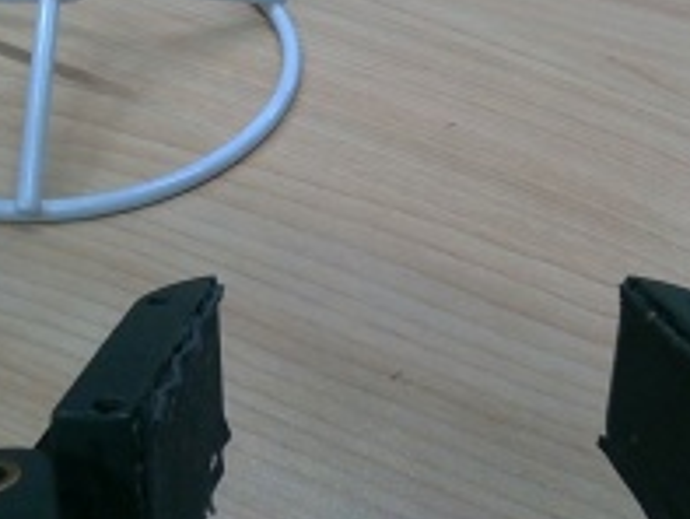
* **which nearer point x=600, y=485 vs point x=355, y=156:** point x=600, y=485
* **range delta point x=376, y=89 minus point x=499, y=285:** 5 centimeters
* **depth to point x=467, y=391:** 16 centimeters
* **distance from point x=499, y=355 to point x=376, y=89:** 10 centimeters
* **est. distance point x=600, y=485 to point x=429, y=376:** 4 centimeters
* **point x=499, y=355 distance from viewpoint:** 17 centimeters
